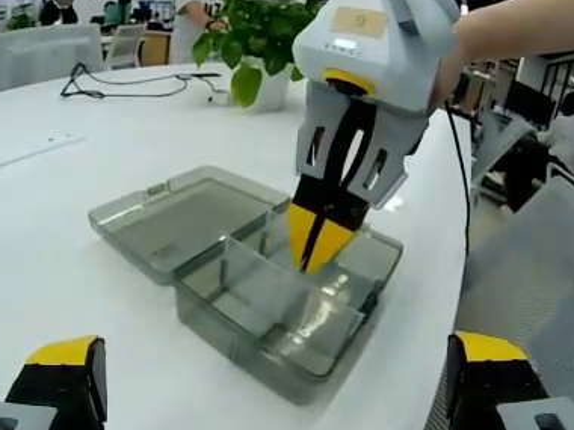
closest between the spot at (212,148) and the spot at (91,107):
spot at (212,148)
depth to the spot at (262,239) (centimeters):
28
Distance (the spot at (215,304), the spot at (262,239)) (centimeters):
7
